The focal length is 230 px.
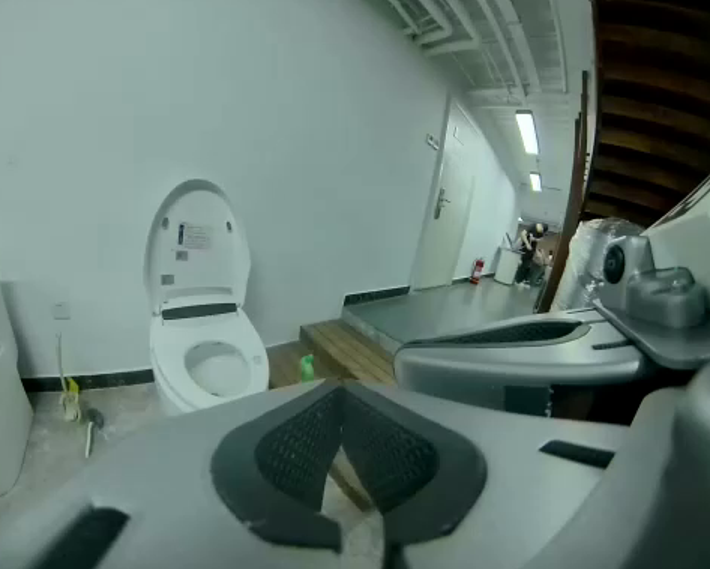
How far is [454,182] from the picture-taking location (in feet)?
7.623

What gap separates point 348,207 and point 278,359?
1036 millimetres

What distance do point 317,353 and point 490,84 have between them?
337.9 centimetres

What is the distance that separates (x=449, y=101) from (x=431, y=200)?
3.562 ft

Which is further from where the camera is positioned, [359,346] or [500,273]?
[500,273]

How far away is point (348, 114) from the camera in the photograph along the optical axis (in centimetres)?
116.6

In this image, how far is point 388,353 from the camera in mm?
1394

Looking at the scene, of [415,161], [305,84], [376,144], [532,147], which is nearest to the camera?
[305,84]

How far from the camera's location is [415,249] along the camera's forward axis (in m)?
2.149

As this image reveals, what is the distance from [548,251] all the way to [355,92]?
15.975 feet

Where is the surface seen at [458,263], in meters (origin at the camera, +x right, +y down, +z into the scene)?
(1.456, -0.283, 3.052)

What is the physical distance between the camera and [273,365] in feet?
3.962

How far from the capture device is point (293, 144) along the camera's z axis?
1.010 m

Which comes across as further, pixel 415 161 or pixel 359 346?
pixel 415 161

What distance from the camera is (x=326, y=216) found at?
4.319ft

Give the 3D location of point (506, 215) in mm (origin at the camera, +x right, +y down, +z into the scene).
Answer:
(3250, -1421, 4262)

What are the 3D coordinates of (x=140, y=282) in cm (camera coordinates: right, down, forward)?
(-91.2, 0.8, 73.6)

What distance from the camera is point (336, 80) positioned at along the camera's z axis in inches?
40.23

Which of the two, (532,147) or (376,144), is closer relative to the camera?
(376,144)

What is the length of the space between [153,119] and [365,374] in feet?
4.979

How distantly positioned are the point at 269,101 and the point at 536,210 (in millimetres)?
5792

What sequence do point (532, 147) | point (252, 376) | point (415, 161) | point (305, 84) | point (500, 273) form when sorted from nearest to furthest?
point (252, 376) → point (305, 84) → point (415, 161) → point (532, 147) → point (500, 273)

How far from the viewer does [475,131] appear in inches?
93.97
